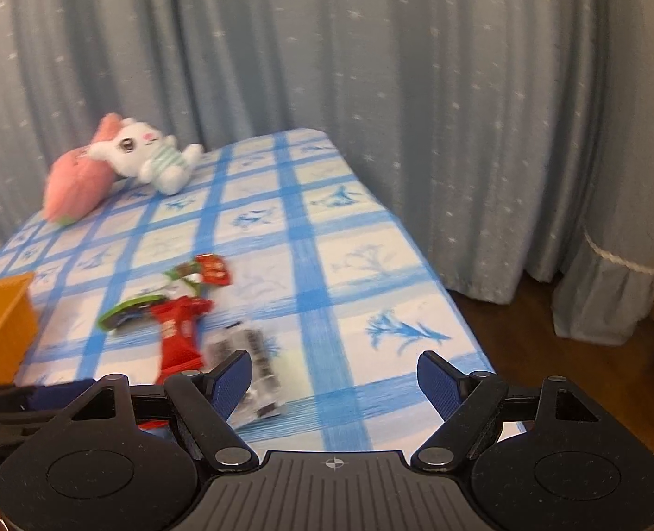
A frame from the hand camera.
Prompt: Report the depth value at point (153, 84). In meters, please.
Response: Approximately 0.617m.

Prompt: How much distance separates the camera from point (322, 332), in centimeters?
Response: Approximately 27.5cm.

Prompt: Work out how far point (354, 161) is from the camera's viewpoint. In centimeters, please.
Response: Approximately 88.0cm.

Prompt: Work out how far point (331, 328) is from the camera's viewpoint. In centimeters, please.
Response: Approximately 27.7cm.

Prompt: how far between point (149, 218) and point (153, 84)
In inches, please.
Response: Approximately 14.2in.

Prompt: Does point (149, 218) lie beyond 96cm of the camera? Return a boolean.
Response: False

